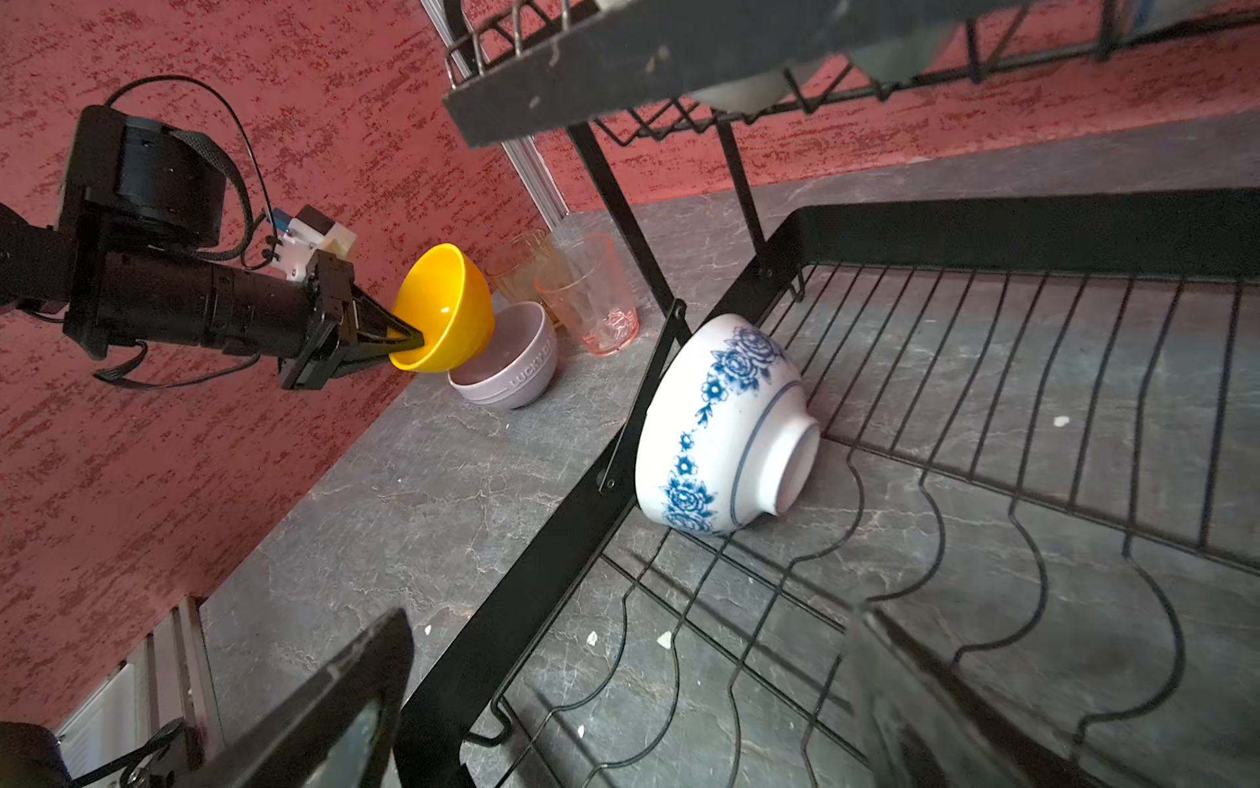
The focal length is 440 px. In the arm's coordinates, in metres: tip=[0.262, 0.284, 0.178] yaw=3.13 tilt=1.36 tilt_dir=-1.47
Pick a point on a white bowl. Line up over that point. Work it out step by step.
White bowl: at (728, 444)
Going straight down, the gripper lands at: (789, 787)
Offset right in the image ~ 0.023 m (as if seen from straight overhead; perspective puts the point's pixel left of the landing spot)
Offset up in the image ~ 0.095 m
Image right, in the arm's axes = (cos(yaw), sin(yaw)) = (cos(3.13), sin(3.13)) = (-1.000, 0.012)
Image up, in the arm's axes = (-sin(yaw), cos(yaw)) = (-0.012, -1.000)
Move = offset right * image right + offset up * image up = 0.023 * (-1.000, 0.012) + 0.095 * (-0.012, -1.000) = (-0.024, -0.095) m
New position = tip + move = (0.262, 0.284) + (-0.024, -0.095) = (0.238, 0.189) m
Distance to move = sqrt((-0.024)**2 + (-0.095)**2) = 0.098 m
Lined up to begin with (within 0.02 m)? 0.098 >= 0.02, so no
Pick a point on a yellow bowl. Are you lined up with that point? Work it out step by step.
Yellow bowl: at (443, 293)
Going straight down, the gripper lands at: (789, 787)
Offset right in the image ~ -0.205 m
Offset up in the image ~ 0.343 m
Image right, in the arm's axes = (cos(yaw), sin(yaw)) = (cos(3.13), sin(3.13)) = (-1.000, 0.012)
Image up, in the arm's axes = (-sin(yaw), cos(yaw)) = (-0.012, -1.000)
Move = offset right * image right + offset up * image up = -0.205 * (-1.000, 0.012) + 0.343 * (-0.012, -1.000) = (0.201, -0.345) m
New position = tip + move = (0.262, 0.284) + (0.201, -0.345) = (0.463, -0.061) m
Distance to move = sqrt(0.201**2 + (-0.345)**2) = 0.399 m
Lined up (within 0.02 m)? 0.399 >= 0.02, so no
